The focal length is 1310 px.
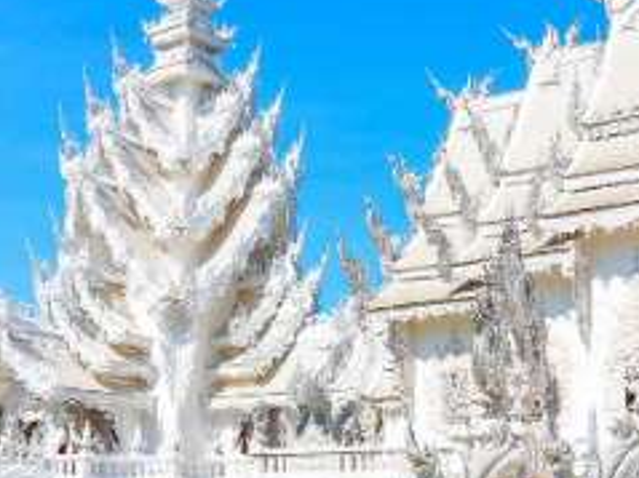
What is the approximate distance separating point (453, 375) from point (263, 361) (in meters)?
5.07

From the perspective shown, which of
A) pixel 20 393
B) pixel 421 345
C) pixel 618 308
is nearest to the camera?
pixel 618 308

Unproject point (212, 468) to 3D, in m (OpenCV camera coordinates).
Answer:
(-2.16, 4.66, 26.70)

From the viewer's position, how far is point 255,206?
31.5 meters

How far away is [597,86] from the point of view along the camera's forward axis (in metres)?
27.2

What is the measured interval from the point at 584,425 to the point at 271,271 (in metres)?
10.1

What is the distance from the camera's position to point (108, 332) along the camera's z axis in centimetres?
3110

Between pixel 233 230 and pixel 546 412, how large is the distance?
1140cm

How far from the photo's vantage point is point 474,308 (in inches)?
1008

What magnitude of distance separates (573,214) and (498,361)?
3801mm

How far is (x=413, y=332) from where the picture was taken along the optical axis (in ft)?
93.6

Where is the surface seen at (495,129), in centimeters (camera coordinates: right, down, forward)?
(431, -267, 3193)

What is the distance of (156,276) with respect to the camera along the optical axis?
31.4 metres

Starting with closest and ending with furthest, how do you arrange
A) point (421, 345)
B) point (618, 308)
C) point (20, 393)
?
point (618, 308) → point (421, 345) → point (20, 393)

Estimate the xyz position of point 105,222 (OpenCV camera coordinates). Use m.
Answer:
(-5.03, -0.37, 31.54)

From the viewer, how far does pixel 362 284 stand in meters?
30.4

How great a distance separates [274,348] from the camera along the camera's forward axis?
30.8m

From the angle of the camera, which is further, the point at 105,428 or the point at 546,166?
the point at 105,428

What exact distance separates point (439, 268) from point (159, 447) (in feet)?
26.3

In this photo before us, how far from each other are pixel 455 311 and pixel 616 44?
6.65 m

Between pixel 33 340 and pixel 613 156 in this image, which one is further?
pixel 33 340

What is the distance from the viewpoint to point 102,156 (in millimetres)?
32211

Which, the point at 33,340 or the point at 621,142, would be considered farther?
the point at 33,340
